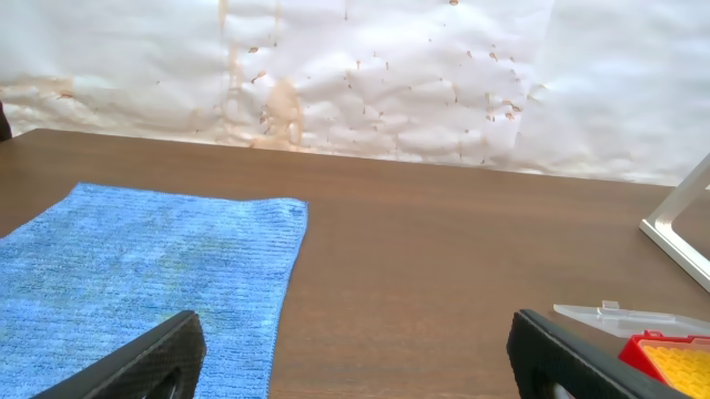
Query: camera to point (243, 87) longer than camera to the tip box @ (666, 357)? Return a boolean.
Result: true
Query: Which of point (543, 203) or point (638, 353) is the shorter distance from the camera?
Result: point (638, 353)
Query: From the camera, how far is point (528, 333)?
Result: It's 8.2 cm away.
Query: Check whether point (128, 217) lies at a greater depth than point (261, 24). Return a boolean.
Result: false
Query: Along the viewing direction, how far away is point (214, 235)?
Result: The camera is 40.1 cm from point (214, 235).
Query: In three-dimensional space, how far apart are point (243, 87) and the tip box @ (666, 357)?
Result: Roughly 59.4 cm in a straight line.
